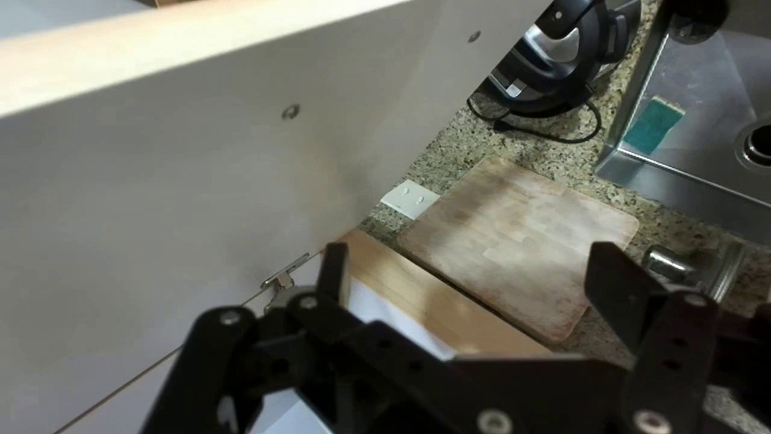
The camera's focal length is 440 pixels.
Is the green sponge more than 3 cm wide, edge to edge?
Yes.
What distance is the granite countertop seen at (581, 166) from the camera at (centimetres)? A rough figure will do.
98 cm, roughly.
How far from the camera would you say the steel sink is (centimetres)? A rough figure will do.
Around 87 cm.
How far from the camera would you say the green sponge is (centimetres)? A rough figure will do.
Estimated at 98 cm.
